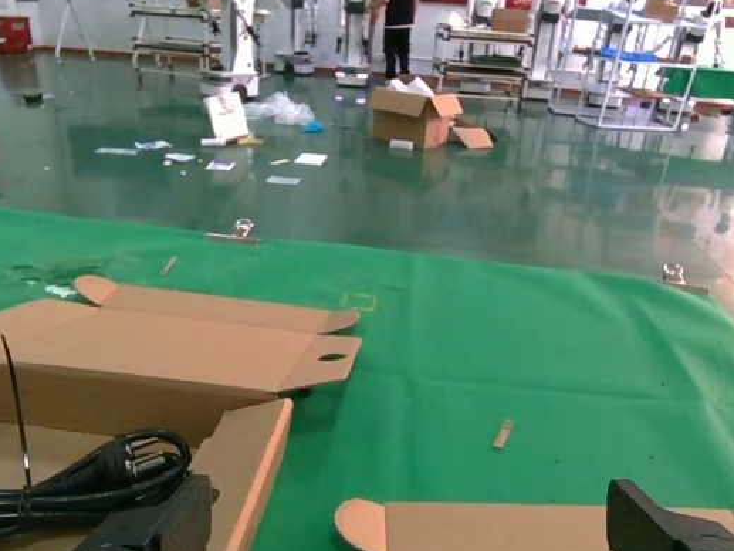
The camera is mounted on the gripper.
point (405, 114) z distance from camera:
405.3cm
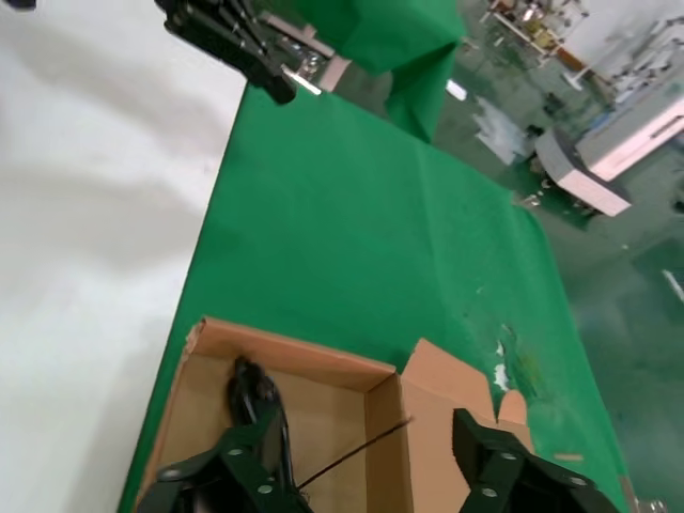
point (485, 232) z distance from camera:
68.1cm
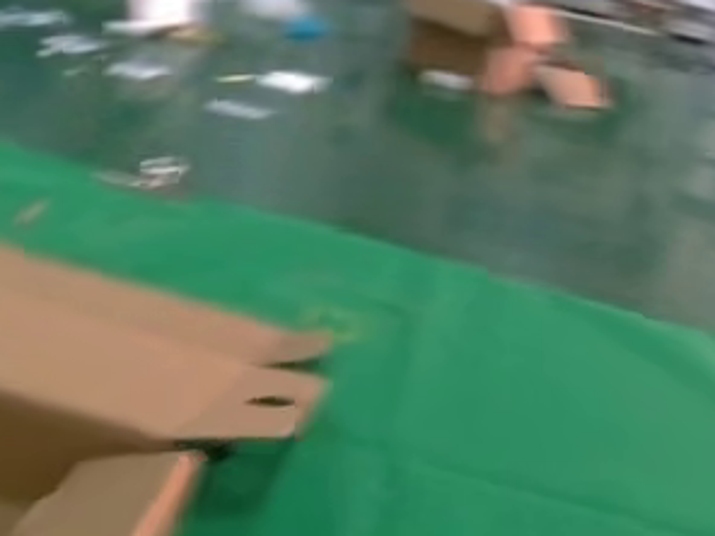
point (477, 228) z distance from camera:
294.8cm
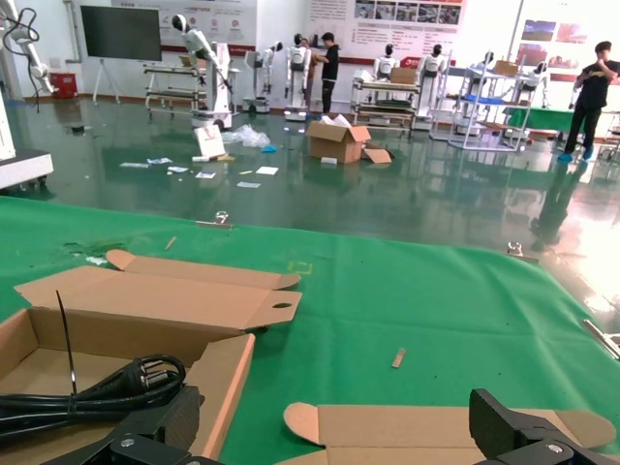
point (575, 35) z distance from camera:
483.7cm
